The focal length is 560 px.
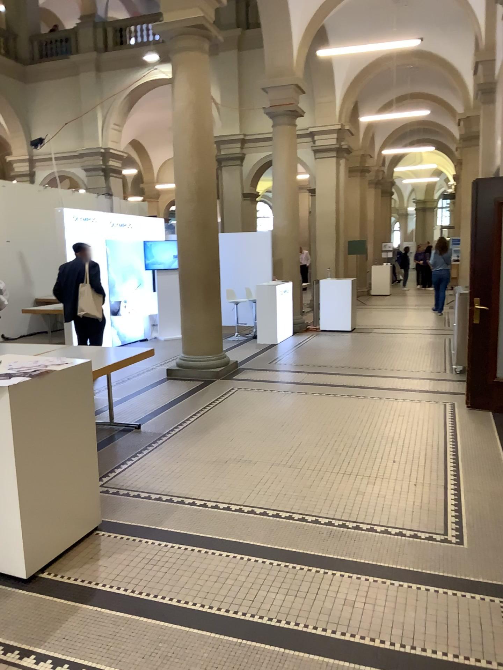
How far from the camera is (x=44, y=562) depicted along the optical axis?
9.35ft

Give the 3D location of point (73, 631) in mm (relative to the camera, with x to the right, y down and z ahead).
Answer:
(-762, 1267, 2373)

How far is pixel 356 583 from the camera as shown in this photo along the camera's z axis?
264 cm

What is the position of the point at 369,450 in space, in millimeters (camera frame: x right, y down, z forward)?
(905, 908, 4320)

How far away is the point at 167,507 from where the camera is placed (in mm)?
3467

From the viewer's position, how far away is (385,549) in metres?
2.94

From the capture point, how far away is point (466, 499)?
3469 mm

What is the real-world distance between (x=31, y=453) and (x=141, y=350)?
7.24 ft

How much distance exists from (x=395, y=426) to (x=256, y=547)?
86.8 inches

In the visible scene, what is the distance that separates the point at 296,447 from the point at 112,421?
5.50ft

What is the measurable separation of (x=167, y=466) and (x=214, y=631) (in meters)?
1.87

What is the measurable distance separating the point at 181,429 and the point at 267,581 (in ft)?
7.85

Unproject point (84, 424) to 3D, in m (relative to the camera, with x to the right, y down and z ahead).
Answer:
(-0.93, 0.50, 3.08)

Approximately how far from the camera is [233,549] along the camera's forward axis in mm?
2969

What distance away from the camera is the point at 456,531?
311 cm

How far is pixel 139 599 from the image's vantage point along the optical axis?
2555 mm

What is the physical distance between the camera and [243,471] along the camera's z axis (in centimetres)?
402
